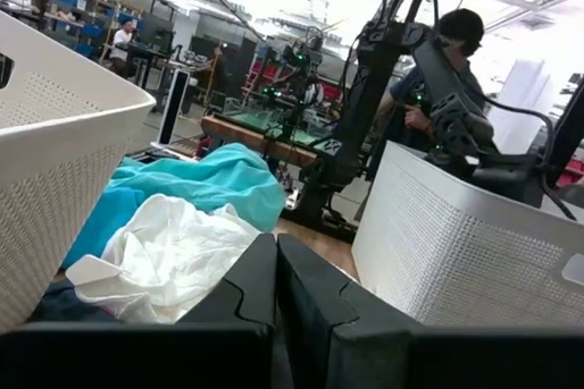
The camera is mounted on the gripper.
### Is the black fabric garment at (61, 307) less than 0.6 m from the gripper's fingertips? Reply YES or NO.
YES

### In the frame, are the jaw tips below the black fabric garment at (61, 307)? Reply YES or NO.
NO

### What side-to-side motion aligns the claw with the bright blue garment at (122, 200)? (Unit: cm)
left 16.0 cm

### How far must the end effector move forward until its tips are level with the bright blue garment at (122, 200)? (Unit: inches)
~12.4 in

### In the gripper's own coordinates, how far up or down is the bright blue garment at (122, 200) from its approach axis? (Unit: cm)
down 11.0 cm

